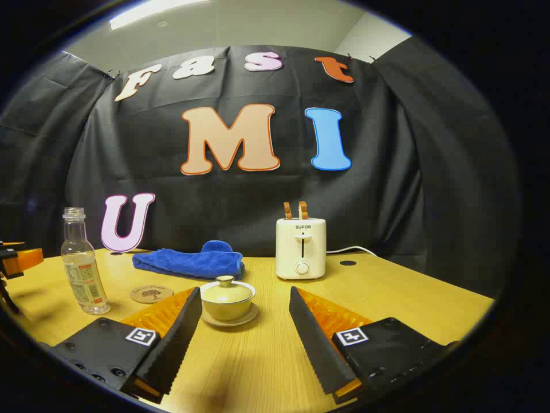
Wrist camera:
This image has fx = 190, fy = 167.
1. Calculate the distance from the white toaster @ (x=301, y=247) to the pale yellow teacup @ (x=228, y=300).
approximately 25.6 cm
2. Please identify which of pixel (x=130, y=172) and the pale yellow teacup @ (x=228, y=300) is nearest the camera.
the pale yellow teacup @ (x=228, y=300)
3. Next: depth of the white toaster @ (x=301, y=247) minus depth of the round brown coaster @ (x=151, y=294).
approximately 16.0 cm
